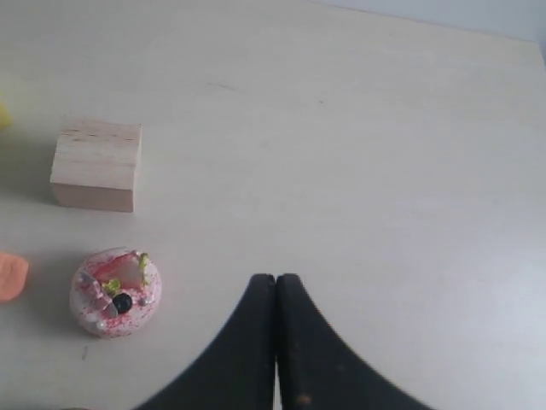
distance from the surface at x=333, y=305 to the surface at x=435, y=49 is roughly 14.5 inches
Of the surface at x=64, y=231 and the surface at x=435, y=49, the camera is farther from the surface at x=435, y=49.
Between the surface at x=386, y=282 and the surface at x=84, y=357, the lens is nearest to the surface at x=84, y=357.
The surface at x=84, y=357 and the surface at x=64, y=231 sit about 4.2 inches from each other.
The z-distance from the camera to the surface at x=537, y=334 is 17.6 inches.
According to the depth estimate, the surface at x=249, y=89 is 18.5 inches from the camera.
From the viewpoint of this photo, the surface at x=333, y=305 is 15.9 inches away.
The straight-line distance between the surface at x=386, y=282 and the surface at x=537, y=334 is 6.9 inches.
